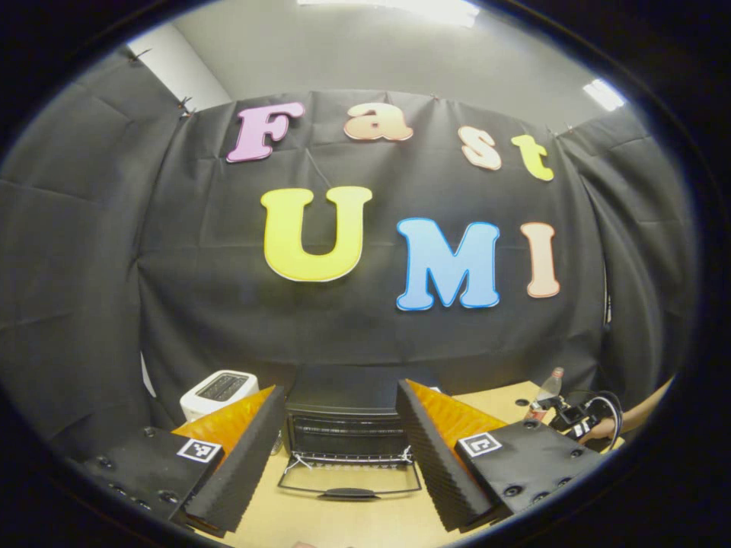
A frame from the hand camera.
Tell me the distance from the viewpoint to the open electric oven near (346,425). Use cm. It's about 46.3 cm away.
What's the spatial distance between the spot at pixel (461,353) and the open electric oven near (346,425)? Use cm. 46.3 cm or so.
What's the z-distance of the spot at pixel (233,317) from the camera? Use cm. It's roughly 68.9 cm from the lens.
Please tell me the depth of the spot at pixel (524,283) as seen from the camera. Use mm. I'd say 766 mm.
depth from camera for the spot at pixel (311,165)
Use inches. The depth is 29.7 in.
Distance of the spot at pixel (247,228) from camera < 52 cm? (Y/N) N.
